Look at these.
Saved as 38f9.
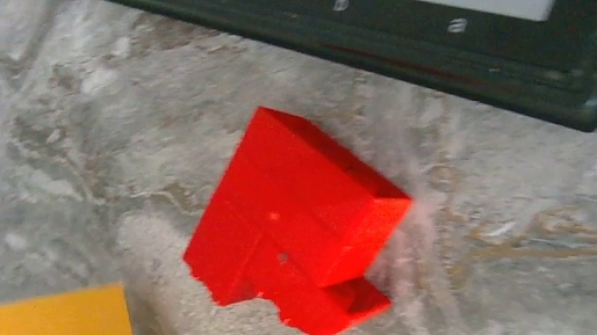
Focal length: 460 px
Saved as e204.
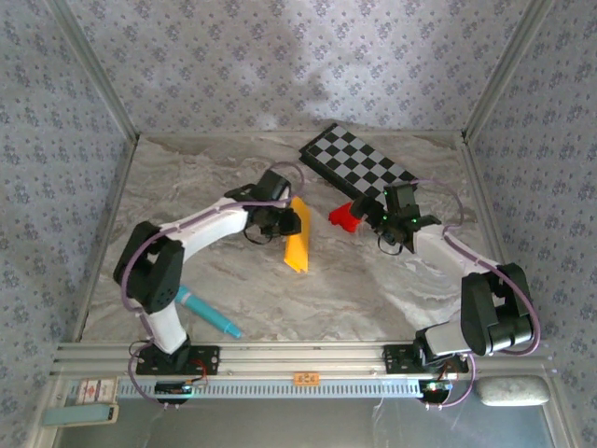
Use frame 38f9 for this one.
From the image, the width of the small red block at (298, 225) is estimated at 0.069 meters.
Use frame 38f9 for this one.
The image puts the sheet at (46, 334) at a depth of 0.208 meters.
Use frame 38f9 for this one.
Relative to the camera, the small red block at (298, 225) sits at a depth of 0.164 meters.
